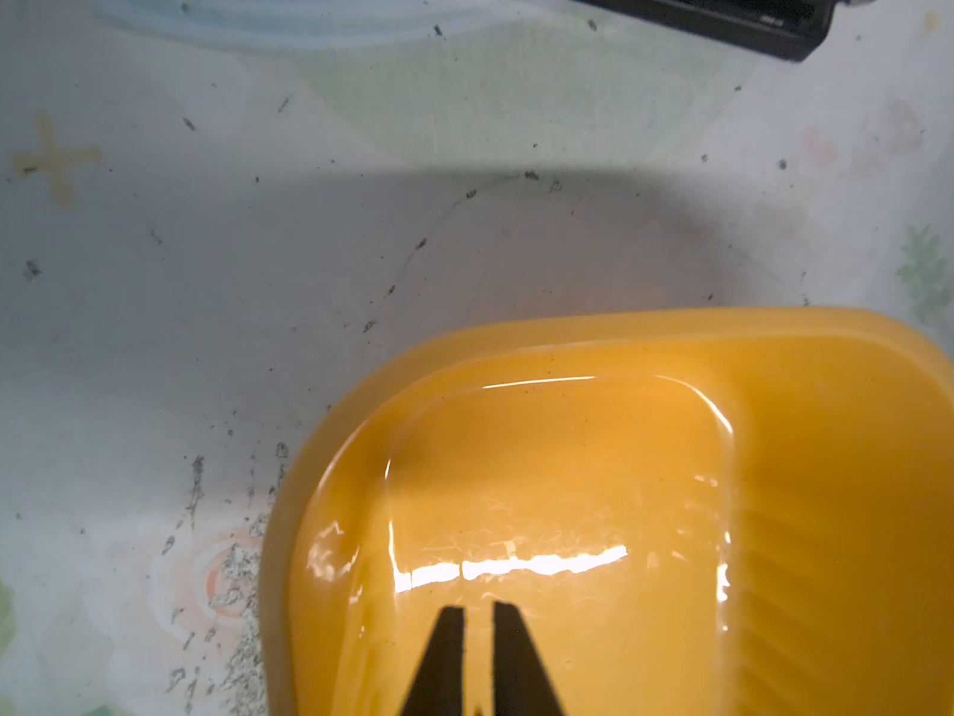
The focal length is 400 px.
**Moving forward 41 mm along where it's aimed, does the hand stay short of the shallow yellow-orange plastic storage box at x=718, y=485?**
yes

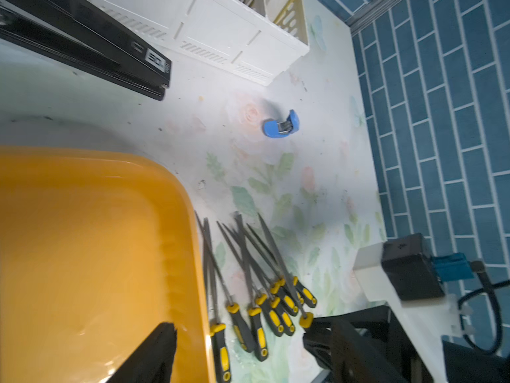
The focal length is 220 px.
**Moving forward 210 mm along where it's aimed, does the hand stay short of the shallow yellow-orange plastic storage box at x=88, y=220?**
no

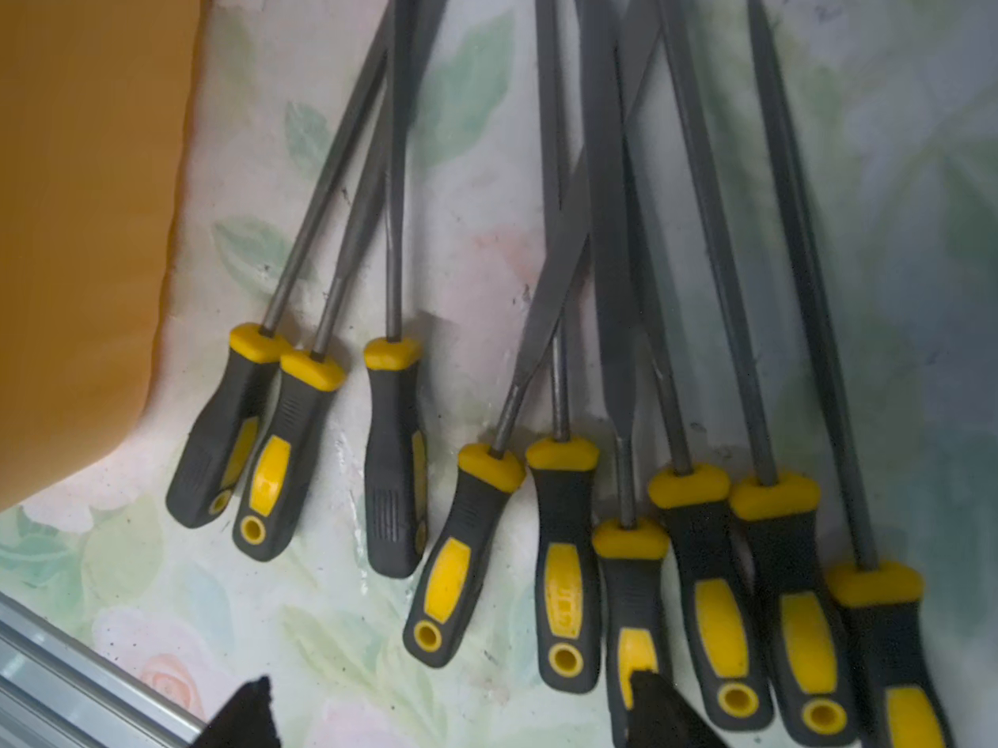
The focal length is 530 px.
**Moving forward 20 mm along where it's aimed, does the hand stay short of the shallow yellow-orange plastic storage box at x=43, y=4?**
yes

